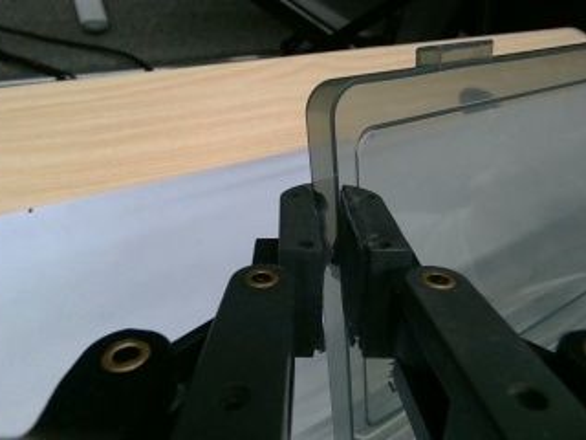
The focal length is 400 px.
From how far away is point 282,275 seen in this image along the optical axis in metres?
0.076

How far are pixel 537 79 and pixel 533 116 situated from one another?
1.5 cm

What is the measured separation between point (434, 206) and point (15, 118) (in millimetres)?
234

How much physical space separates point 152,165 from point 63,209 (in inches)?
2.39

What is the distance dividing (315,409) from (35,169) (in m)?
0.193

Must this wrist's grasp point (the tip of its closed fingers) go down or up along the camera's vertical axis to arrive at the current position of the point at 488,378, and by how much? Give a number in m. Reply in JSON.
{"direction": "down", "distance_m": 0.019}

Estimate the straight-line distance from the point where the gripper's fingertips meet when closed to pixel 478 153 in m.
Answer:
0.085

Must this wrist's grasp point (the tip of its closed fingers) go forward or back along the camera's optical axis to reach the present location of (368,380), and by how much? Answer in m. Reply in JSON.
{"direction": "forward", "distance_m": 0.019}

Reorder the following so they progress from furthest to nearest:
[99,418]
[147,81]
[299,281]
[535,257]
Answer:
[147,81]
[535,257]
[299,281]
[99,418]

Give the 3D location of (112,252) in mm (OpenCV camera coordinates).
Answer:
(-84, 15, 188)

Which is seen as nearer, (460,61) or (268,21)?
(460,61)

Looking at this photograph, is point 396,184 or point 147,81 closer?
point 396,184

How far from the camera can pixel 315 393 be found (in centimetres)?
17.4

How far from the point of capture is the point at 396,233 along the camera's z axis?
87mm

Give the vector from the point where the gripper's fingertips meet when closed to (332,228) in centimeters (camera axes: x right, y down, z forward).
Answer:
(-0.2, 0.0, -0.3)

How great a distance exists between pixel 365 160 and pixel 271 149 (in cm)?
14.9

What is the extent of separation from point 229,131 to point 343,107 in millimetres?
168

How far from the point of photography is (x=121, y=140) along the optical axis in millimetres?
242

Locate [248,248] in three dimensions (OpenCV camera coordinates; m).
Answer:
(-0.023, 0.015, 0.206)

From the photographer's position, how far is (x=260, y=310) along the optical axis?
0.067 metres

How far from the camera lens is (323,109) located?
0.107 metres

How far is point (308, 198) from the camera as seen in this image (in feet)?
0.354

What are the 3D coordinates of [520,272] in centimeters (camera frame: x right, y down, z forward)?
(11.2, 2.6, 19.2)

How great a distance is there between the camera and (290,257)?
0.084 metres

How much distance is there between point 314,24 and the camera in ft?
2.317

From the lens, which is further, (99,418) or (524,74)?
(524,74)

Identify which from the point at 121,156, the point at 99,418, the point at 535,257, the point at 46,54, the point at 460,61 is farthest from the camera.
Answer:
the point at 46,54
